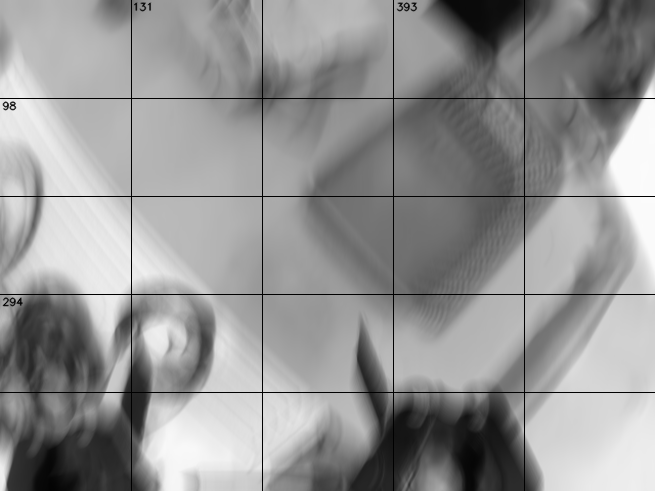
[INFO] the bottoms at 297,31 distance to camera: 420 mm.
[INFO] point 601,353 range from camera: 1348 mm.
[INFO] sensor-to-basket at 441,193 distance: 538 mm.
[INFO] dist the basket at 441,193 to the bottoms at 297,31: 314 mm.
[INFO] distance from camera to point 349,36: 435 mm.
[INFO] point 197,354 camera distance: 614 mm.
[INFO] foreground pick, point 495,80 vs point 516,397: Point 495,80.
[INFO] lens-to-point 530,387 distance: 1547 mm.
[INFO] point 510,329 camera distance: 556 mm.
